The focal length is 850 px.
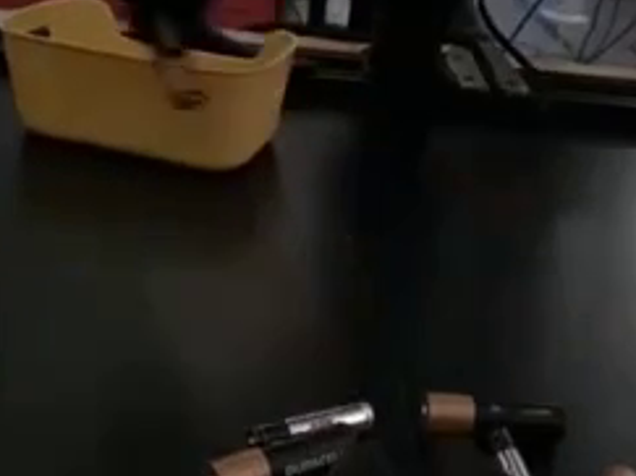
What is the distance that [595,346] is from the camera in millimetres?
353

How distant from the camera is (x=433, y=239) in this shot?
42.9 cm

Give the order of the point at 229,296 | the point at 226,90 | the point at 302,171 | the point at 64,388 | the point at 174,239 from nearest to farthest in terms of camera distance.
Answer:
1. the point at 64,388
2. the point at 229,296
3. the point at 174,239
4. the point at 226,90
5. the point at 302,171

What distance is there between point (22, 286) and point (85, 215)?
0.072m

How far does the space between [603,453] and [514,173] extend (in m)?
0.254

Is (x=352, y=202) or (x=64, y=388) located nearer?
(x=64, y=388)

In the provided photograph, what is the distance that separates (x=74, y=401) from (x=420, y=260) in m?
0.183

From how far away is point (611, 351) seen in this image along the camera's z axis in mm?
350

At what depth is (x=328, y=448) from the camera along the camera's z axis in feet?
0.875

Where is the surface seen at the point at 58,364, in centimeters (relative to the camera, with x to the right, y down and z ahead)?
(-9.4, 4.6, 30.7)

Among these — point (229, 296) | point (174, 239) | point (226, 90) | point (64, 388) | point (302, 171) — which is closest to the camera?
point (64, 388)

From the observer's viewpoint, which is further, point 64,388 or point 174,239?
point 174,239

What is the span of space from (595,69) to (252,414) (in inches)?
21.00

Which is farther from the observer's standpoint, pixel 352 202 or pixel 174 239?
pixel 352 202

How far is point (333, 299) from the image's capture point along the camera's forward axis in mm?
366

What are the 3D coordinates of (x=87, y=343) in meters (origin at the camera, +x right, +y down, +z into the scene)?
(-0.087, 0.040, 0.320)

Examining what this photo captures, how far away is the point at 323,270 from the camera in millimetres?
390

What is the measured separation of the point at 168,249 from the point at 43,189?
0.089 metres

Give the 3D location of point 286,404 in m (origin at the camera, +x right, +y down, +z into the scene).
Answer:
(-0.011, 0.059, 0.298)

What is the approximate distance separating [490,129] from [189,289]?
295mm

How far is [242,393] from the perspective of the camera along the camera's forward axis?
11.84 inches

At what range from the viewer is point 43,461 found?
0.260 metres

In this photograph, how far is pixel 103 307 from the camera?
345mm
